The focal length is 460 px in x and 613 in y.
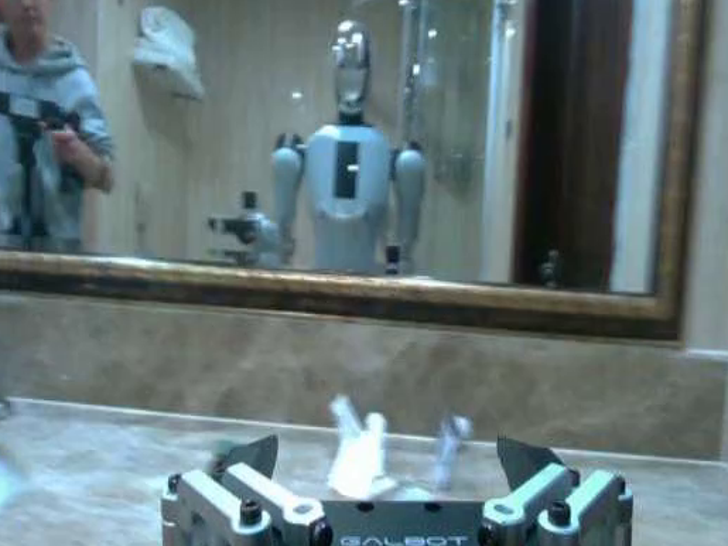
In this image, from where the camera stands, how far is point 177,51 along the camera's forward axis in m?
2.468

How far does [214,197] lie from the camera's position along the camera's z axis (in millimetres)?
3041

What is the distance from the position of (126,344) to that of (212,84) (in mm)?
2622

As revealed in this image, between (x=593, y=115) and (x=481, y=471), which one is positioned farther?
(x=593, y=115)

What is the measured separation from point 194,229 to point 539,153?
2142mm

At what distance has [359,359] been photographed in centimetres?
68.3

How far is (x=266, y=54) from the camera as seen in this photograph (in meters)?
3.055

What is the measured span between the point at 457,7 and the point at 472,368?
202.4cm

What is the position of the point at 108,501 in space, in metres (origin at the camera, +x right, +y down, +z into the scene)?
(-0.266, 0.178, 0.469)

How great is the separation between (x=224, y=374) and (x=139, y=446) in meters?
0.142

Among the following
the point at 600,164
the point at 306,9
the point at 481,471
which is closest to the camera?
the point at 481,471

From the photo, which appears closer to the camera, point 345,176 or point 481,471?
point 481,471

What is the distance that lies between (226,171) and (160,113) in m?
0.513

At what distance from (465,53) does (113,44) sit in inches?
67.08

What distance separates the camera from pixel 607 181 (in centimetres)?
130.0

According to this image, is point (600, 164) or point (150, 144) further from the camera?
point (150, 144)

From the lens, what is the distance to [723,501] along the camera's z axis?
55.5 centimetres

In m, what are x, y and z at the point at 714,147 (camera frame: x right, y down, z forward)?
(0.501, -0.134, 0.660)

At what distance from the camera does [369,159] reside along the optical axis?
1.458 meters

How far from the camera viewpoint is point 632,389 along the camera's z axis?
663 mm

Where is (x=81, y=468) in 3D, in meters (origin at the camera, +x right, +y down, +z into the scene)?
(-0.327, 0.170, 0.524)

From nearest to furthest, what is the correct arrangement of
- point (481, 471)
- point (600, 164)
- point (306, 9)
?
point (481, 471)
point (600, 164)
point (306, 9)

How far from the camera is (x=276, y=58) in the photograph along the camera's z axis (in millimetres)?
3054
